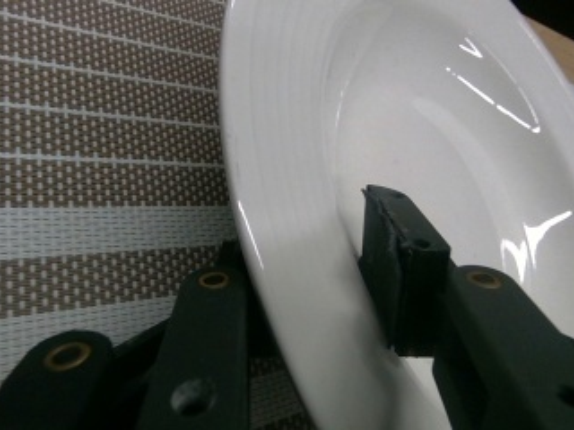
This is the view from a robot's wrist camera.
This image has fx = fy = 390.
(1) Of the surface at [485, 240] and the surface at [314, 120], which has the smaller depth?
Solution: surface at [314, 120]
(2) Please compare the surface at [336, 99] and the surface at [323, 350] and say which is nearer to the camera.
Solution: surface at [323, 350]
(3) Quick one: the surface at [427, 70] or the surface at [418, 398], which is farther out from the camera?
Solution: surface at [427, 70]
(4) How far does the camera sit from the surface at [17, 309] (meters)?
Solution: 0.076
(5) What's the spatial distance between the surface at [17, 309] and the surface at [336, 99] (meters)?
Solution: 0.095
